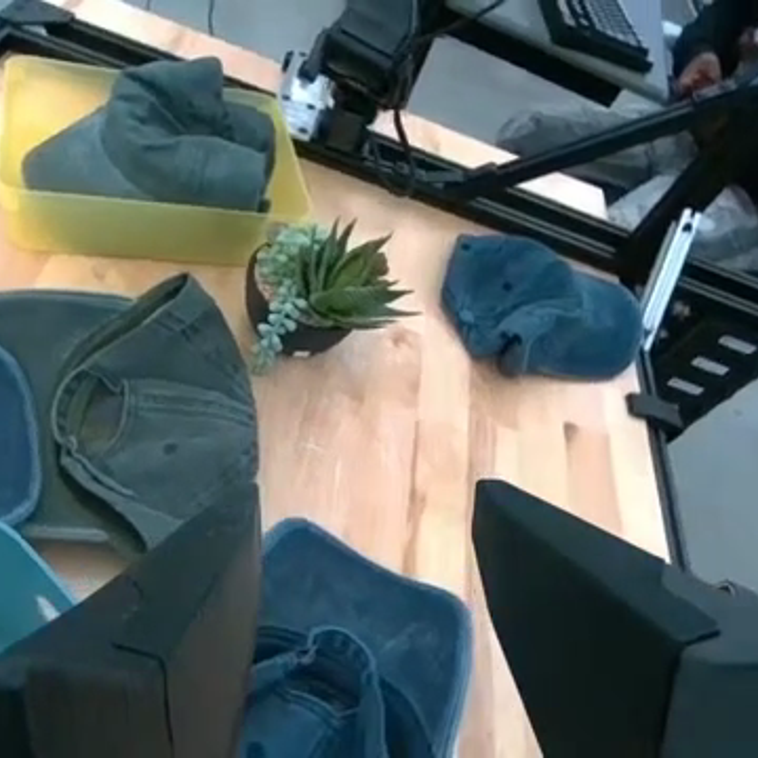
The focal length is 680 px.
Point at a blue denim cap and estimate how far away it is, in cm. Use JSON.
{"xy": [546, 316], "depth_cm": 61.6}
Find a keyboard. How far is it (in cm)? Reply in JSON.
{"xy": [592, 30], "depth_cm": 99.7}
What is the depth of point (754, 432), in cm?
213.2
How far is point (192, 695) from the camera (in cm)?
6.7
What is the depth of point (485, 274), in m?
0.679
